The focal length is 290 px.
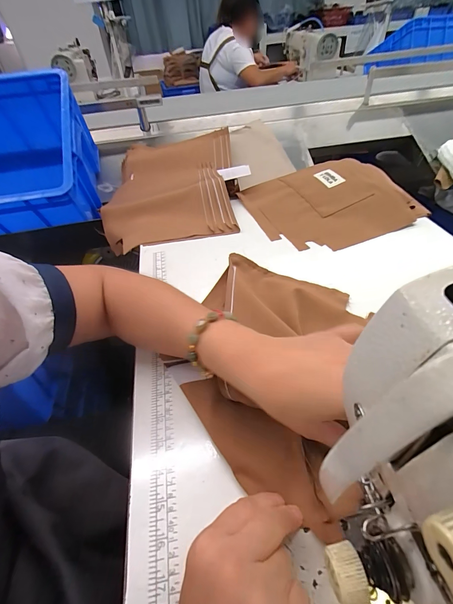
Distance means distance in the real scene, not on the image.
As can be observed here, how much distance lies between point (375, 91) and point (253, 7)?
1.11 m

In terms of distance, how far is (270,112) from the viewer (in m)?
0.89

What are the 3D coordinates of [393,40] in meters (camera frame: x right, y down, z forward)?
(0.730, -1.140, 1.248)

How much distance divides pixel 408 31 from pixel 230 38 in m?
0.85

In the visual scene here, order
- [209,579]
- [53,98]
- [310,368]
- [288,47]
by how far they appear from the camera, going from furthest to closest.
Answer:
[288,47]
[53,98]
[310,368]
[209,579]

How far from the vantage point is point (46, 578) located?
11.64 inches

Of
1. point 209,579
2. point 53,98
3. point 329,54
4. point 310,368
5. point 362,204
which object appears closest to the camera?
point 209,579

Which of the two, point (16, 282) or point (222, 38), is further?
point (222, 38)

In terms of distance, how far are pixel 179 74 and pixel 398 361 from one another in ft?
8.37

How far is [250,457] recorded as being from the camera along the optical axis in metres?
0.26

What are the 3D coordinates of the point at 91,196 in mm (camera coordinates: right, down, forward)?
(-318, -248, 674)

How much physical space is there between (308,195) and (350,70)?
1.51m

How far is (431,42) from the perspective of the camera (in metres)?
1.23

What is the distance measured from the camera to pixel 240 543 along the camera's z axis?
0.575ft

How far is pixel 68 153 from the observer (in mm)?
574

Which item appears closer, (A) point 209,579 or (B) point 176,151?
(A) point 209,579

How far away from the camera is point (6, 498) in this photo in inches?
12.32

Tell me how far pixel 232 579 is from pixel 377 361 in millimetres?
149

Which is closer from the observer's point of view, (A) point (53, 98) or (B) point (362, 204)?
(B) point (362, 204)

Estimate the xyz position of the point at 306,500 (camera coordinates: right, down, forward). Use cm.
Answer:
(6.7, 16.6, 24.0)

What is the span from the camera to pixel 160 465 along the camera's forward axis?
271 millimetres

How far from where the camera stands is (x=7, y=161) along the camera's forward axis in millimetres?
778

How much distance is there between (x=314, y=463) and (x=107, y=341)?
866 mm
